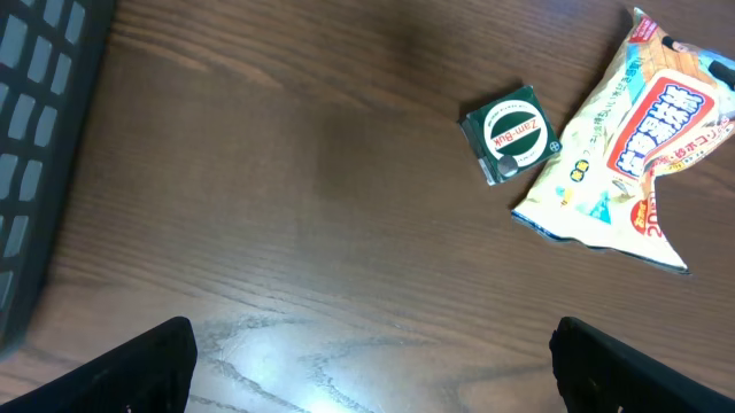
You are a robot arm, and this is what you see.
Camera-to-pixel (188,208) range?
It's roughly 30 cm from the lens.

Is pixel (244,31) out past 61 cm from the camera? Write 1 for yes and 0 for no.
0

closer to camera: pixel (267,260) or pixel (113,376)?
Pixel (113,376) is nearer the lens.

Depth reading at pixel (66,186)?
29 cm.

